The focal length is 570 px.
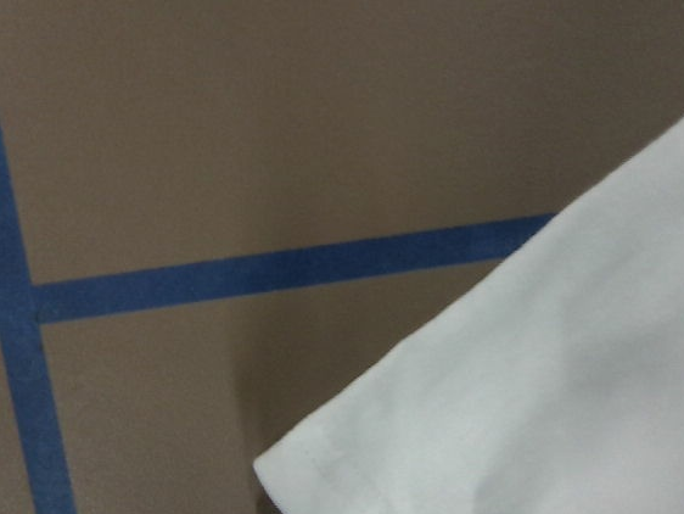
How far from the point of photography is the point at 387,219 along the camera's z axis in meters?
0.145

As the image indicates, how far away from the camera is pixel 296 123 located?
140 mm

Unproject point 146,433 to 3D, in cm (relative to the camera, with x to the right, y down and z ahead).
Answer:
(-5.0, 4.5, 14.5)

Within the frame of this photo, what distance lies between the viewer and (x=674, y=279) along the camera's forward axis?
0.154 meters

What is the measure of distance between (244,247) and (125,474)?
0.066 meters

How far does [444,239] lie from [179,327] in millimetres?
72

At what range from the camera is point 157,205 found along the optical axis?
138mm

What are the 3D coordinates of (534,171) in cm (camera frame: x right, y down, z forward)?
(5.0, -2.2, 14.8)

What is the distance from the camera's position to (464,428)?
152mm

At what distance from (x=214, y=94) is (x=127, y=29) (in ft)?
0.082

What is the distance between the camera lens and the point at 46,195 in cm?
13.5

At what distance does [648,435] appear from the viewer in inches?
6.23

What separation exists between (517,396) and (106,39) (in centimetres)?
13.7

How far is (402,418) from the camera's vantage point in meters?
0.150

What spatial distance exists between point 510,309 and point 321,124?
0.069 meters

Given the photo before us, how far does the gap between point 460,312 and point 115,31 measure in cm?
11.0

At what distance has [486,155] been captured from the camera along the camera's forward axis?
14.6 centimetres

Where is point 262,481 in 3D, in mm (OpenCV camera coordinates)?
(-20, 57, 146)
